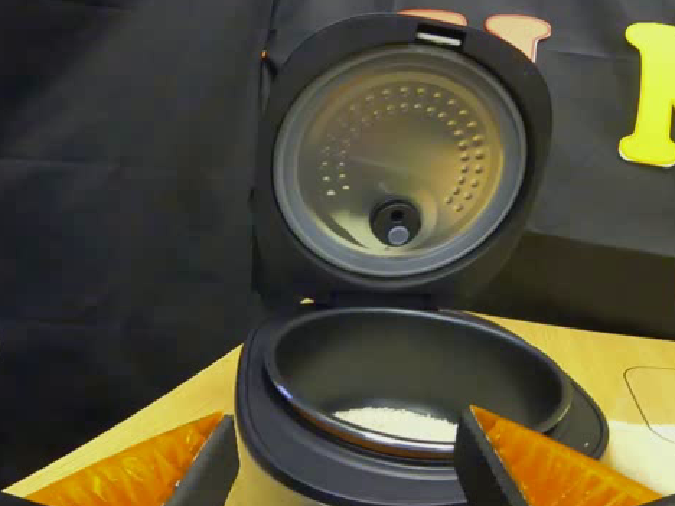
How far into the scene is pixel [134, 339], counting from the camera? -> 0.905m
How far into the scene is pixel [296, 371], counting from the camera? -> 0.288m
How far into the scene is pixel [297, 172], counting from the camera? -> 0.320m
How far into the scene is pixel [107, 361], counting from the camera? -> 0.874m
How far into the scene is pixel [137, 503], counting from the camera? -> 0.086m
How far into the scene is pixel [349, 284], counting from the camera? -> 0.355m
